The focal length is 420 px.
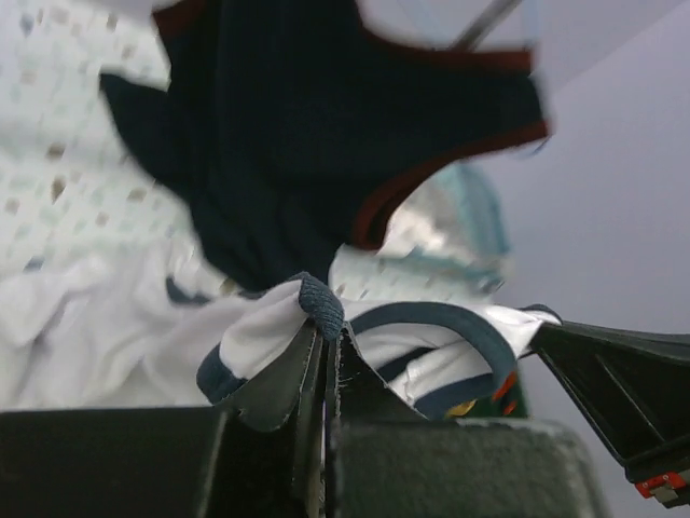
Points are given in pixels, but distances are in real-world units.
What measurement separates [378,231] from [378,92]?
6.97 inches

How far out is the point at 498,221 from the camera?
0.841 meters

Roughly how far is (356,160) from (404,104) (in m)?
0.080

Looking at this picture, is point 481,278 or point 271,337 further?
point 481,278

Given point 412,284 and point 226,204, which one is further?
point 412,284

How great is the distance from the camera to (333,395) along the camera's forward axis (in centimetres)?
8.4

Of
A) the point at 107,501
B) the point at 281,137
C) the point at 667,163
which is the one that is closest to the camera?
the point at 107,501

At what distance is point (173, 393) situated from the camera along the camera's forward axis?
40.4cm

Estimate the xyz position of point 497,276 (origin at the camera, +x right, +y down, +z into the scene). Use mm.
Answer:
(264, 26, 760)

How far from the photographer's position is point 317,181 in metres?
0.481

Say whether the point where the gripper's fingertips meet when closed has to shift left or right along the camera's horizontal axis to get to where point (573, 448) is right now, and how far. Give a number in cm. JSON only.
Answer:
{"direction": "right", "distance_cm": 2.6}

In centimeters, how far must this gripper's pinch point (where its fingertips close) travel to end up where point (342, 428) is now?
11.5

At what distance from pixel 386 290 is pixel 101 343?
419mm

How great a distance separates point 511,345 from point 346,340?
0.143 metres

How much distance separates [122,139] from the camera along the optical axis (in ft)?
1.658

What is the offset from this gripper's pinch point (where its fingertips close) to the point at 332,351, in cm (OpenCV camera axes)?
(0.3, -0.1, -3.6)

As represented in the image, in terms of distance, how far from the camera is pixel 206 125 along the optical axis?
0.497m

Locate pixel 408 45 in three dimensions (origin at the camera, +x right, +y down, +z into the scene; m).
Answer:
(0.044, -0.171, 0.330)

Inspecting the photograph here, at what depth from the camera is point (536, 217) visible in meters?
0.879

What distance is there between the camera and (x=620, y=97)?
77.7cm

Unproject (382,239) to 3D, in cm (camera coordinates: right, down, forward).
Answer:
(3.8, -2.9, 53.3)

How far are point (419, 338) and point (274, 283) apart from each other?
30.6 centimetres

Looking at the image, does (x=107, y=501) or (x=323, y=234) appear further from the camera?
(x=323, y=234)

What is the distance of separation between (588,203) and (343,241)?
541mm

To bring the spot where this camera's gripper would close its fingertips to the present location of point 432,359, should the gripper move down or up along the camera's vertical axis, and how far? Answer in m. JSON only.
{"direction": "down", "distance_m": 0.029}

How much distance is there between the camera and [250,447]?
4.2 cm

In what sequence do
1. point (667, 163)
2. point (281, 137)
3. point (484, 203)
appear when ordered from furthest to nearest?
point (484, 203) > point (667, 163) > point (281, 137)
